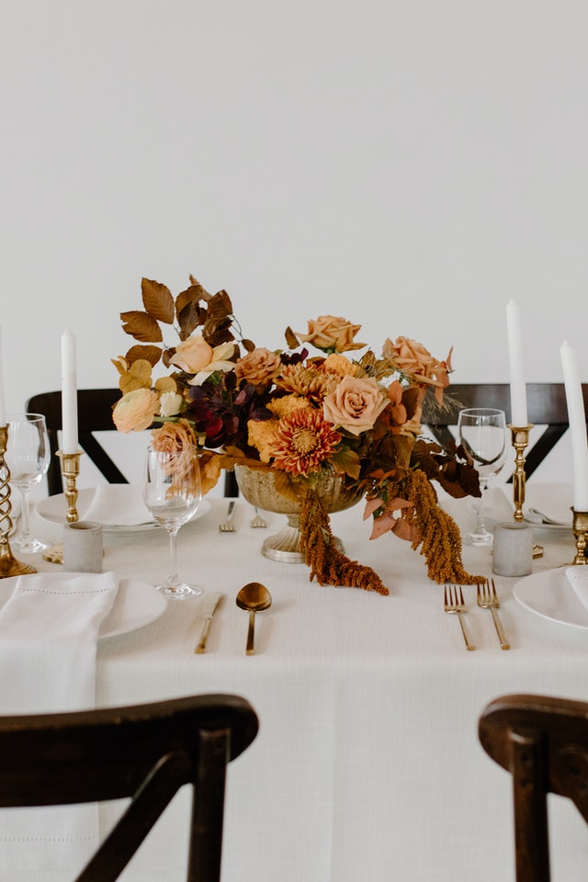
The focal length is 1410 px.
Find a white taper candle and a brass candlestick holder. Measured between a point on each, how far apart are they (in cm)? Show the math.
White taper candle: pixel (516, 366), depth ≈ 213.7 cm
Brass candlestick holder: pixel (520, 474), depth ≈ 215.7 cm
Gap in the image plane ≈ 16.5 cm
Depth gap = 215.7 − 213.7 = 2.0 cm
Distance = √(gap in the image plane² + depth gap²) = √(16.5² + 2.0²) = 16.6 cm
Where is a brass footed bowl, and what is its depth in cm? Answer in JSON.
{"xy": [291, 509], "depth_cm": 206.6}
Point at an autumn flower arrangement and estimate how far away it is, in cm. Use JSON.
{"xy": [300, 420], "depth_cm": 193.9}
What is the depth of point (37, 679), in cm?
172.2
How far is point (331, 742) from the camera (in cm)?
172.8
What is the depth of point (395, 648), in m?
1.770
